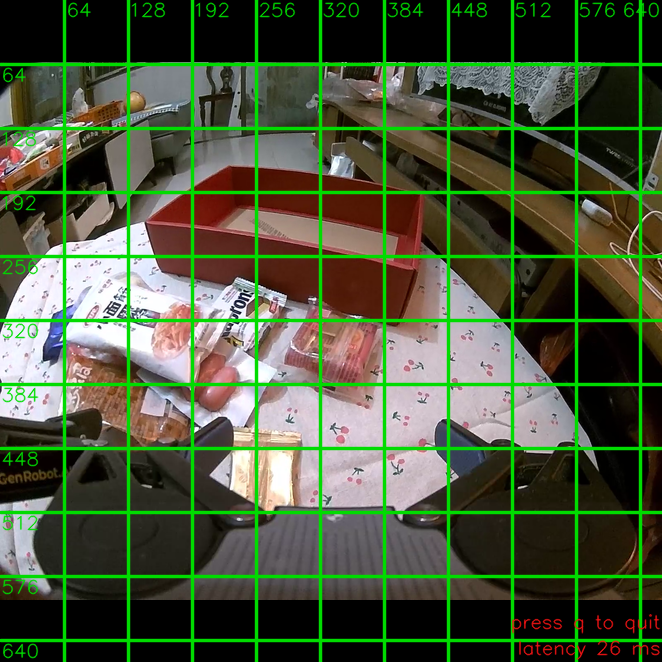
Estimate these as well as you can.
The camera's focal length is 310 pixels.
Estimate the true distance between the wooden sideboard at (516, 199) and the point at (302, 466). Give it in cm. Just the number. 33.5
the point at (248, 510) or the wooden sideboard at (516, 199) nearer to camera point at (248, 510)
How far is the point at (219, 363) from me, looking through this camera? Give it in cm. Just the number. 22.2
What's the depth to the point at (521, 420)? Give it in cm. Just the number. 23.4
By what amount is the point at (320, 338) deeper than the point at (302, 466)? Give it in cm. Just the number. 4.0
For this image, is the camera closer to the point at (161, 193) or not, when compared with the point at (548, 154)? No
